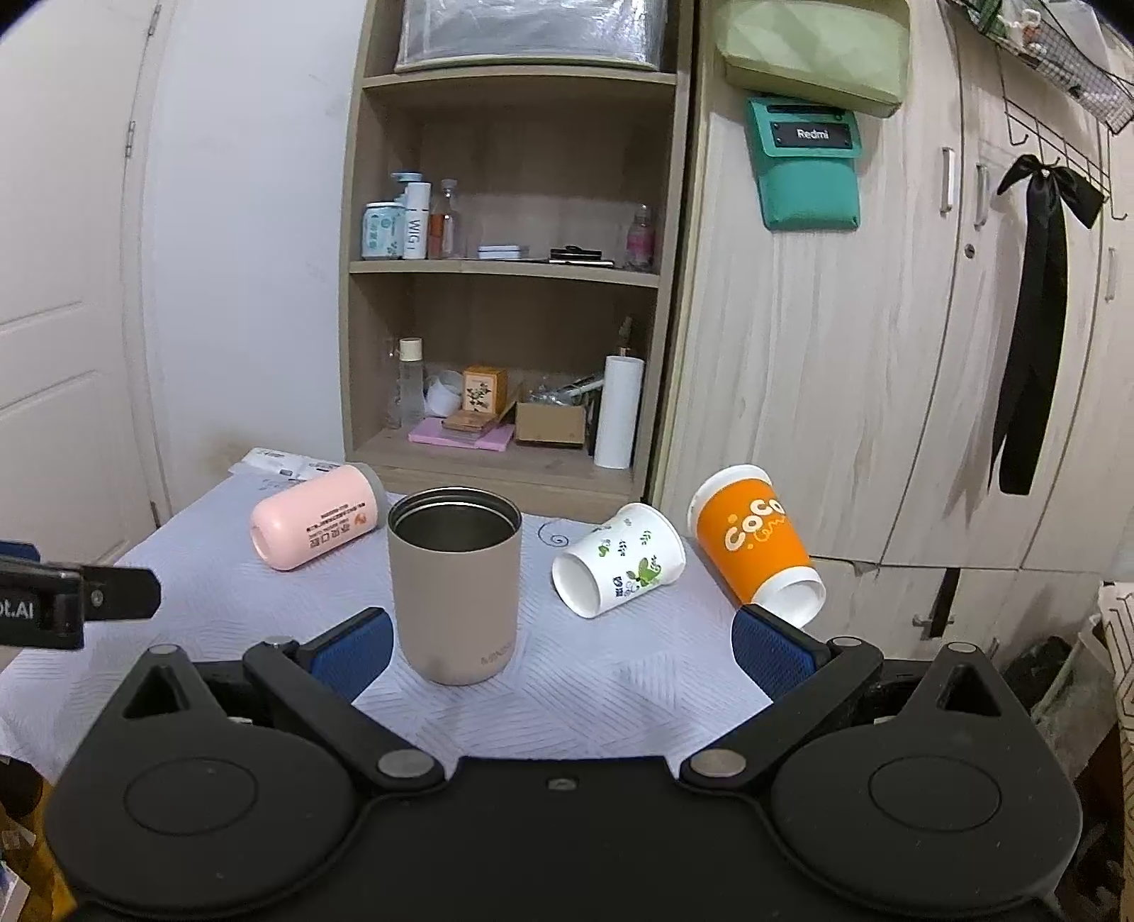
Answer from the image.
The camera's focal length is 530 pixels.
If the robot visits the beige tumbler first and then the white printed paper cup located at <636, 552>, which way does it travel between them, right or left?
right

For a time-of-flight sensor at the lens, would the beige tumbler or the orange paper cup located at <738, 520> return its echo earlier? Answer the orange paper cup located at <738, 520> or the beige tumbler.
the beige tumbler

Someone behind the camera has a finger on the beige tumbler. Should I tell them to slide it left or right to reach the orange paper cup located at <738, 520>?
right

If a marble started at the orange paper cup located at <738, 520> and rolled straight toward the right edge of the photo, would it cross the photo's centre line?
no

